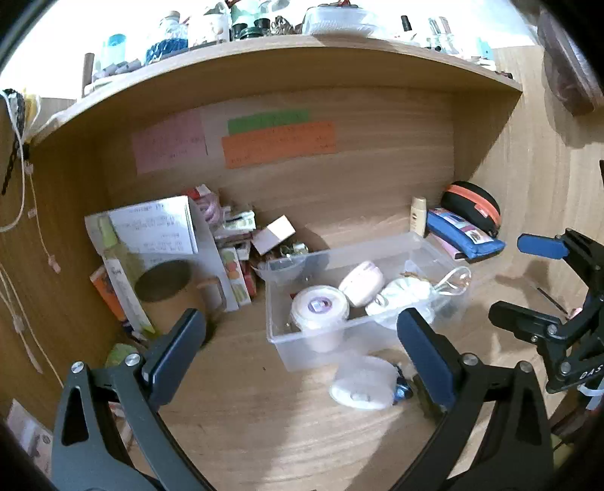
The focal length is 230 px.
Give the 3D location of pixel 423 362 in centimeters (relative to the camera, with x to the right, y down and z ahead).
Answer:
(4.9, 4.8, 7.6)

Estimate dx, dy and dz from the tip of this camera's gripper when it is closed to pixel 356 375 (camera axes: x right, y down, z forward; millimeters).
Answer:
(48, 82, 48)

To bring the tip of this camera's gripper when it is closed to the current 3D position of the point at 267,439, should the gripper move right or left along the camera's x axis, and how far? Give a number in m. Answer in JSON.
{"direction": "left", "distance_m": 0.035}

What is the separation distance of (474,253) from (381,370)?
30.7cm

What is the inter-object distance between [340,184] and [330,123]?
124 millimetres

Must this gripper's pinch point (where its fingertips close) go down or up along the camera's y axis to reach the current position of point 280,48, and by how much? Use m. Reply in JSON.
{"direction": "up", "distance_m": 0.223}

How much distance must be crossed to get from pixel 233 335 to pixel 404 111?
53.2 cm

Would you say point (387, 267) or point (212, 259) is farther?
point (387, 267)

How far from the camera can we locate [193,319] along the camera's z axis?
9.3 cm

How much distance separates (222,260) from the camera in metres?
0.341

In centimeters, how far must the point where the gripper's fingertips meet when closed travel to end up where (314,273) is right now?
25.1

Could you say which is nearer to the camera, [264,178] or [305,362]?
[305,362]

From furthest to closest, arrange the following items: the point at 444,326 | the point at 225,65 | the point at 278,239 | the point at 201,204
the point at 278,239 > the point at 201,204 > the point at 444,326 > the point at 225,65

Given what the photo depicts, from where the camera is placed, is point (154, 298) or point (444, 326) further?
point (444, 326)

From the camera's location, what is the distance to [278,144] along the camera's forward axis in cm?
39.1

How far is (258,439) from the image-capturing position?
175 millimetres

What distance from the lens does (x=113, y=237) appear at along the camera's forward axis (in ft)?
0.798

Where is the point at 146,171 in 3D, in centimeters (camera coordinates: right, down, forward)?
(-29.3, -13.8, 35.0)

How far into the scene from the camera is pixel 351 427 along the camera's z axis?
0.178 meters

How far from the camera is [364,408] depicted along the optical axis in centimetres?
19.2

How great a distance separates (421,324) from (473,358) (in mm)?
30

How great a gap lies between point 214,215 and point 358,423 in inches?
13.17

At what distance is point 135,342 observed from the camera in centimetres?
28.7

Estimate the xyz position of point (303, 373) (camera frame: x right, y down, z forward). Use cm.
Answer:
(0.1, 15.6, 25.1)

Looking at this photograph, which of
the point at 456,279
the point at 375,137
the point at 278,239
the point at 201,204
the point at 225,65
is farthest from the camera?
the point at 375,137

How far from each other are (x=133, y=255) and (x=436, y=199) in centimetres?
63.7

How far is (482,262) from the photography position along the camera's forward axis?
0.373 m
